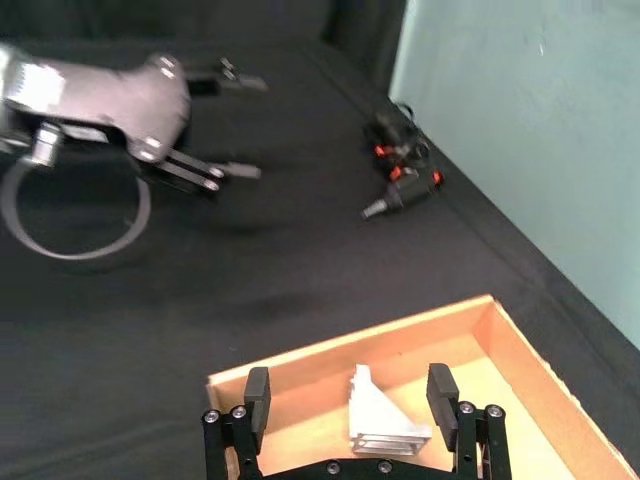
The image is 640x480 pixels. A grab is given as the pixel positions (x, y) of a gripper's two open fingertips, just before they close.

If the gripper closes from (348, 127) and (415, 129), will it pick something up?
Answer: No

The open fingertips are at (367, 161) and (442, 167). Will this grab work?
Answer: Yes

